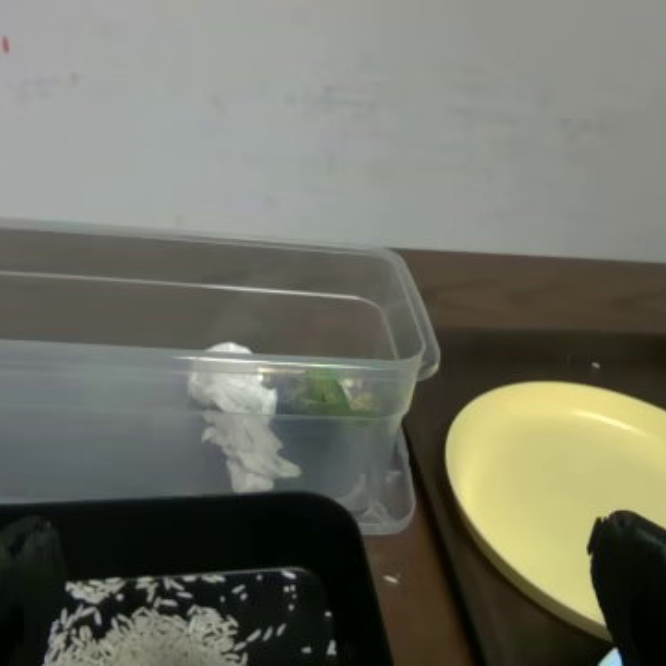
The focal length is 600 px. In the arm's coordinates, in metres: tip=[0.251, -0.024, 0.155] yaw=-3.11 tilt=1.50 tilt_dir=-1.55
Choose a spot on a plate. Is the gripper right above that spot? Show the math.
Plate: pixel (568, 452)
Spot straight below the gripper: below the image
Gap right in the image: about 0.168 m
Gap up in the image: about 0.215 m
Image right, in the arm's axes = (cos(yaw), sin(yaw)) = (cos(-3.11), sin(-3.11)) = (-1.000, -0.032)
Image up, in the arm's axes = (-sin(yaw), cos(yaw)) = (0.032, -1.000)
Move = gap right * image right + gap up * image up = 0.168 * (-1.000, -0.032) + 0.215 * (0.032, -1.000) = (-0.161, -0.220) m
New position = tip + move = (0.251, -0.024) + (-0.161, -0.220) = (0.090, -0.244) m
Length of the move = sqrt((-0.161)^2 + (-0.220)^2) = 0.273 m
Lined up (within 0.02 m)? 0.273 >= 0.02, so no
